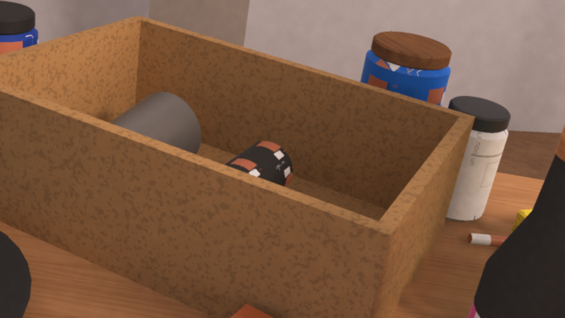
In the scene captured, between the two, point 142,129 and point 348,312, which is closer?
point 348,312

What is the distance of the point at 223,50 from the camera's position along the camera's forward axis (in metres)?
0.751

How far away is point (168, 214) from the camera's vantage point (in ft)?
1.732

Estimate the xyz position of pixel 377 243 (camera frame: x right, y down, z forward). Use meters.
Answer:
(0.060, 0.054, 0.460)

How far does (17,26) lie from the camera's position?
65.2 centimetres

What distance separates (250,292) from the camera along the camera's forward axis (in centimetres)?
51.9

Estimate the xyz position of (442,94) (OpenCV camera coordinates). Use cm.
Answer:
(16.6, -6.6, 74.6)

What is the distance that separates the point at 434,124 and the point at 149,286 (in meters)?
0.303

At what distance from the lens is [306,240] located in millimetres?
482

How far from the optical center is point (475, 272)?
655mm

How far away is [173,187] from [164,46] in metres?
0.304

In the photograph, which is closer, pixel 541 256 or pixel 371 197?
pixel 541 256

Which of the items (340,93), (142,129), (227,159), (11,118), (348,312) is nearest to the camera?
(348,312)

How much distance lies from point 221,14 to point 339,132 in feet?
4.673

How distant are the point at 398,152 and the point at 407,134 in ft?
0.070

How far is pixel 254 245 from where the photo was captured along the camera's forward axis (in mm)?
503

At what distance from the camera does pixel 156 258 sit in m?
0.548
